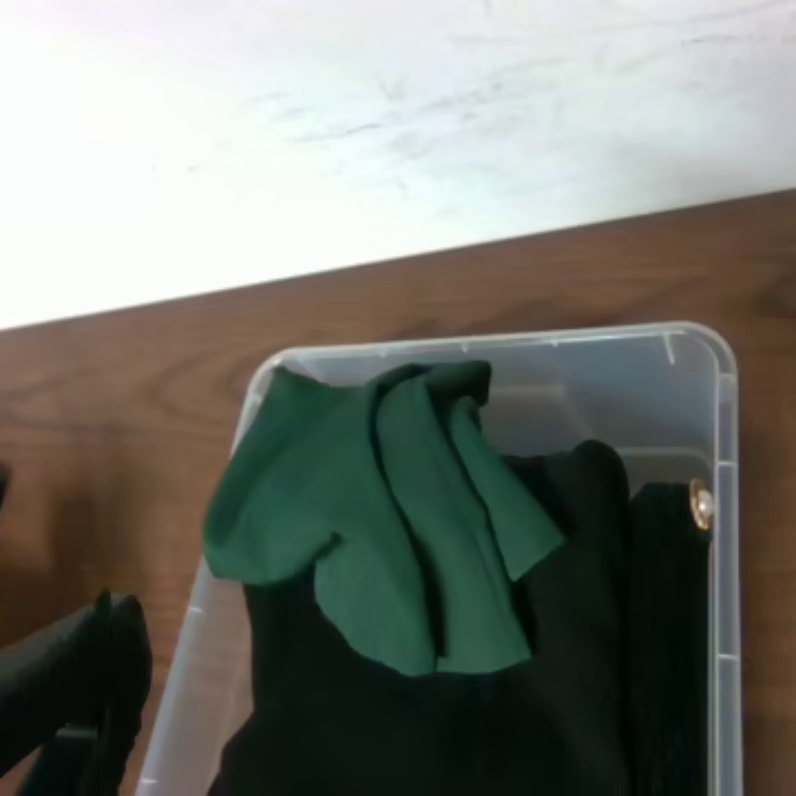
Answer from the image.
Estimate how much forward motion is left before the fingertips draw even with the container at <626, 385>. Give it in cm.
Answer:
About 29.0 cm.
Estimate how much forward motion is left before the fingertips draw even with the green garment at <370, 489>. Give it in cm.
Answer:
About 21.0 cm.
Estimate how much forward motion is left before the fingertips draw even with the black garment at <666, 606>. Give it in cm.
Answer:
About 17.5 cm.
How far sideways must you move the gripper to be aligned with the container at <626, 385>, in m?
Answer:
Right: 0.067 m.
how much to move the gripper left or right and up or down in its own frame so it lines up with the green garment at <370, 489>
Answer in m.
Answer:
Left: 0.061 m and down: 0.105 m.
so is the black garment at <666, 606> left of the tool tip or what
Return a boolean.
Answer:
False
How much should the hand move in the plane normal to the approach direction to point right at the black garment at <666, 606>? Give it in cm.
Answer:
Right: 7.2 cm and down: 14.3 cm.
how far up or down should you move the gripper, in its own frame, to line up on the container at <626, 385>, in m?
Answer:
Down: 0.088 m.
